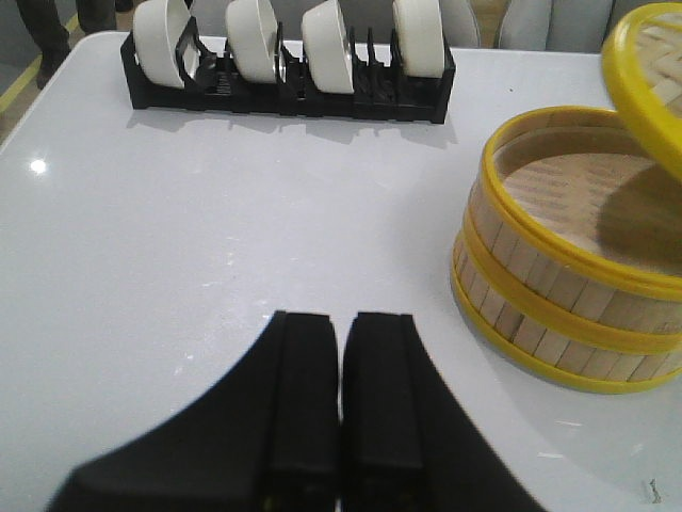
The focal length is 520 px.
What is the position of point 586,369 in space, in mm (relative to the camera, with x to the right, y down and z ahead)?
(186, 104, 400)

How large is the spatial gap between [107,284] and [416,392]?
0.435m

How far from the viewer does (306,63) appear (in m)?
0.676

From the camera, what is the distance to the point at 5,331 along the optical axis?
423 mm

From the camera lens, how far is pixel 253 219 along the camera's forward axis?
536mm

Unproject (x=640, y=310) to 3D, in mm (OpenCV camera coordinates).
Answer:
(197, 52, 348)

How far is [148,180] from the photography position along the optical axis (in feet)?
1.869

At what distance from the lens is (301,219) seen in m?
0.540

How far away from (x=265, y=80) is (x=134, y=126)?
0.170 m

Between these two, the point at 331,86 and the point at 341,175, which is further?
the point at 331,86

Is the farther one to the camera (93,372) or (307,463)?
(93,372)

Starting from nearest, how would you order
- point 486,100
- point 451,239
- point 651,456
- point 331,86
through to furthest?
point 651,456 < point 451,239 < point 331,86 < point 486,100

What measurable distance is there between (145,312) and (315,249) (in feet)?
0.538

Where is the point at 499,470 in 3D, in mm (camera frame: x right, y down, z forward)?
(22, 33, 73)

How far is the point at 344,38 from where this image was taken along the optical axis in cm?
65.9

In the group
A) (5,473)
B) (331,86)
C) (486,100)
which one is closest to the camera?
(5,473)

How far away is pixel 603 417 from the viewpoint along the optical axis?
40.1 cm

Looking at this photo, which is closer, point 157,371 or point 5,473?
point 5,473

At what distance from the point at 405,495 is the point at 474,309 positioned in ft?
1.277

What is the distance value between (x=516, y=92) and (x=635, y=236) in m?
0.420

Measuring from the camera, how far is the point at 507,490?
69 millimetres

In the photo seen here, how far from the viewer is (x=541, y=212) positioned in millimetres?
406

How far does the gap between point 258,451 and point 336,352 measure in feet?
0.108
